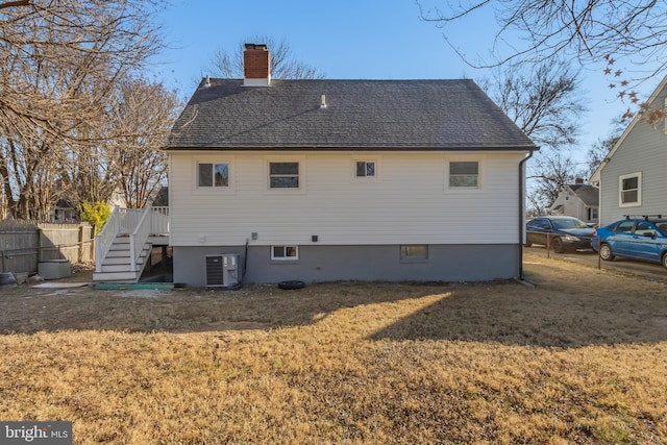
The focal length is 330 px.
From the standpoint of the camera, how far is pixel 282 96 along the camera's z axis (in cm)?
1117

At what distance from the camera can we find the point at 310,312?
6.43 metres

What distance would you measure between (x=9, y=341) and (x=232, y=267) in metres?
4.38

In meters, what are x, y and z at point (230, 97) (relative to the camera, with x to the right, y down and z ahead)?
(-3.42, -4.17, 11.01)

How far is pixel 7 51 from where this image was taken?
496 centimetres

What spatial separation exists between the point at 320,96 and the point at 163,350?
9290 millimetres

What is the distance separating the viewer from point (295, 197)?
917cm

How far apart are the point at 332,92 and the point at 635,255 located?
11.8 metres

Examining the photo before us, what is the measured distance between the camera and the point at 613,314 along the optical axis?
20.2 feet

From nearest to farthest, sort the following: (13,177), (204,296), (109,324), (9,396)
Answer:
1. (9,396)
2. (109,324)
3. (204,296)
4. (13,177)

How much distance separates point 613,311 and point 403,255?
15.2ft

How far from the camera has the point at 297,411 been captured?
306 centimetres

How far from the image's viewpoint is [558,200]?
38.0m

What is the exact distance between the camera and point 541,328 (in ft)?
17.5

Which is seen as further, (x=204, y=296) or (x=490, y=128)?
(x=490, y=128)

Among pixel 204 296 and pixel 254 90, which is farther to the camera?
pixel 254 90

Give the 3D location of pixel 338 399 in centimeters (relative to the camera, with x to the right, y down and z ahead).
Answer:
(5, 174, 325)

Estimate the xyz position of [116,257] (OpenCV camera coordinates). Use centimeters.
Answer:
(-628, 102, 954)

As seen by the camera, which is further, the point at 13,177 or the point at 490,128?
the point at 13,177

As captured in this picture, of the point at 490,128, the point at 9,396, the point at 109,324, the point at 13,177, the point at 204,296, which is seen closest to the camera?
the point at 9,396

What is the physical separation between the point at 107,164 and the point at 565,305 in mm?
16257

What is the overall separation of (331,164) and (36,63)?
623 centimetres

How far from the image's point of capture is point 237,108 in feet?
34.3
